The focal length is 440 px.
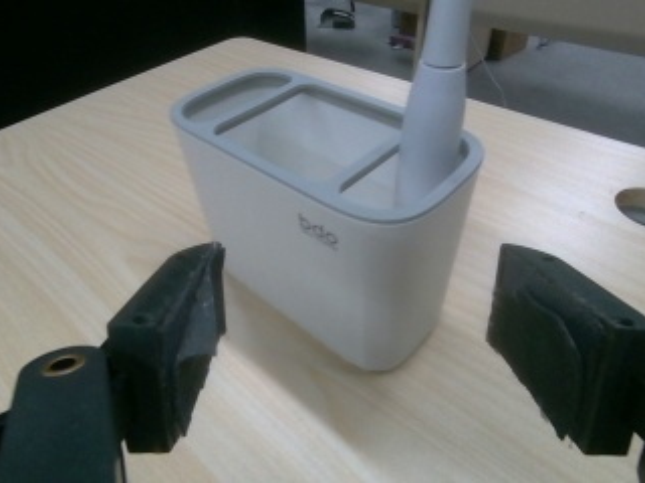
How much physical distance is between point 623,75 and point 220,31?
1.784 metres

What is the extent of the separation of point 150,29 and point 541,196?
0.988m

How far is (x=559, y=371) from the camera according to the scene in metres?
0.075

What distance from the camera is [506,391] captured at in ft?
0.736

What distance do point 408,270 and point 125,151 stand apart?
1.089 feet

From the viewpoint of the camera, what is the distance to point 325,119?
24.4 centimetres

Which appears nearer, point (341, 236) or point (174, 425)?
point (174, 425)

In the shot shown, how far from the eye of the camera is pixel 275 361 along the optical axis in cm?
24.2

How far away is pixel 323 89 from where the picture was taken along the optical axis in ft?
0.762

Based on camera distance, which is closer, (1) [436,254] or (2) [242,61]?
(1) [436,254]

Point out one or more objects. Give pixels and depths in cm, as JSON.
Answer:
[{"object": "holder", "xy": [325, 230], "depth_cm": 17.1}, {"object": "toothbrush", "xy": [430, 111], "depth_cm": 16.0}]

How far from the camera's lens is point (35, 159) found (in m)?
0.404

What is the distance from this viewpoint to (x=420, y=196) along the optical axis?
0.601 feet

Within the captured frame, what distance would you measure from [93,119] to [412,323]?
0.410 metres

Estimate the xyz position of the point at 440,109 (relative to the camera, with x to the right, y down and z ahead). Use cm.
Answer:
(4.3, -4.8, 15.9)

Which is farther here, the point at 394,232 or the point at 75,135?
the point at 75,135

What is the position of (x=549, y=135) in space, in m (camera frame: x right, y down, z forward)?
(0.205, -0.095, 0.395)

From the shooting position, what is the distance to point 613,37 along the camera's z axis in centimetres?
127.6
